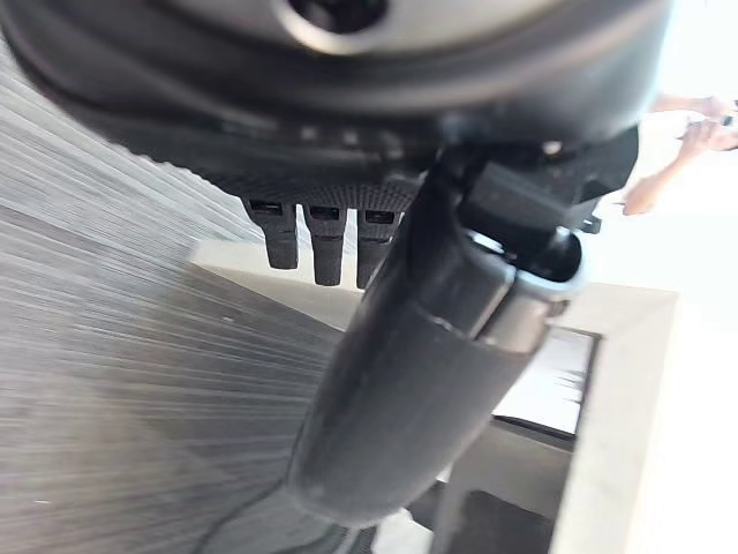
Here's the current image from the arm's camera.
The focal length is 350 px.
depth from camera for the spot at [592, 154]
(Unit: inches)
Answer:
That's 2.0 in.
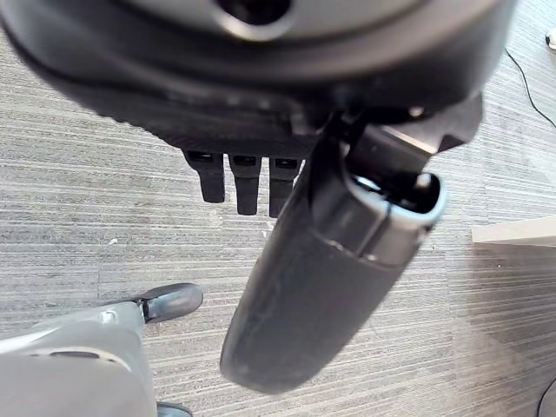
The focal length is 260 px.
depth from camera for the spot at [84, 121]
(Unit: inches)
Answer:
That's 22.4 in.
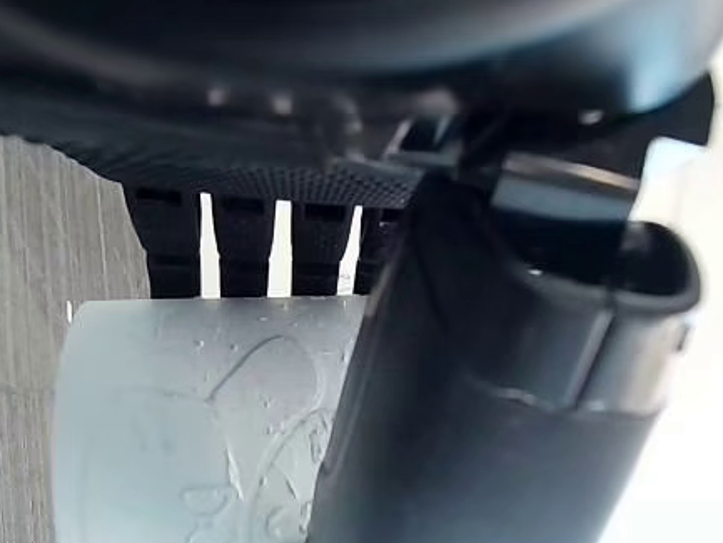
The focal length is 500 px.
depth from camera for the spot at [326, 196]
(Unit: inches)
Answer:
That's 3.6 in.
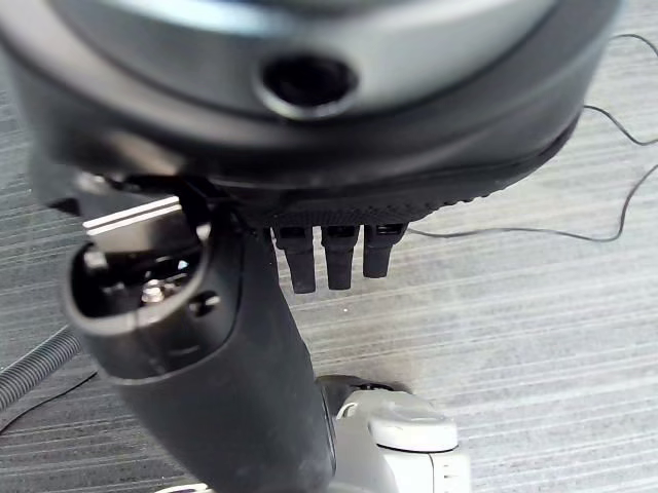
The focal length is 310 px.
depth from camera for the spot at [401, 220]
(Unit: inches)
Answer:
That's 3.4 in.
